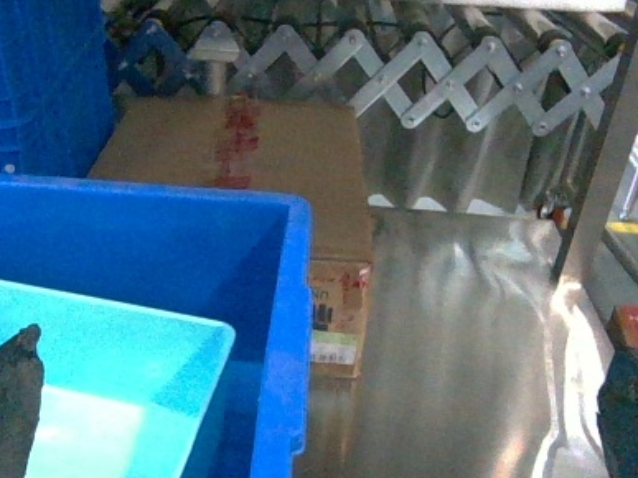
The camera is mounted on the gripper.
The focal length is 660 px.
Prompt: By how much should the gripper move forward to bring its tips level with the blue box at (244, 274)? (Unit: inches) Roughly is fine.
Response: approx. 14in

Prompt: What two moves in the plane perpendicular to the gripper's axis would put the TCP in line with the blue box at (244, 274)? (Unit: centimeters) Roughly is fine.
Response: left by 3cm, down by 24cm

